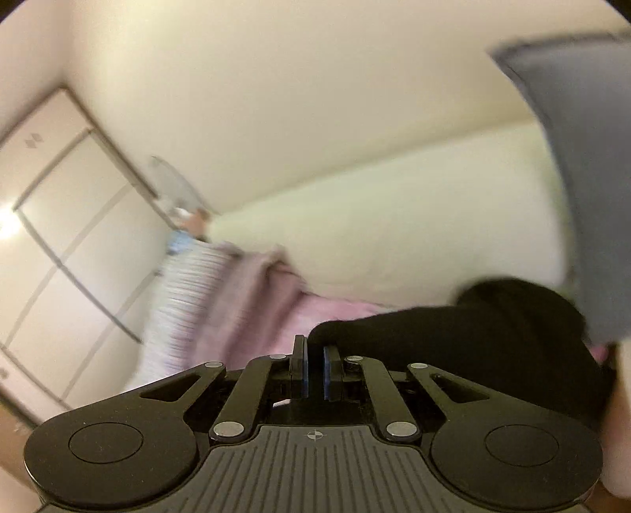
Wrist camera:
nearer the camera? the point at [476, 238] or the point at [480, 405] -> The point at [480, 405].
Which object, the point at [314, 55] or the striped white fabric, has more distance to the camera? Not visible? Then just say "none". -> The striped white fabric.
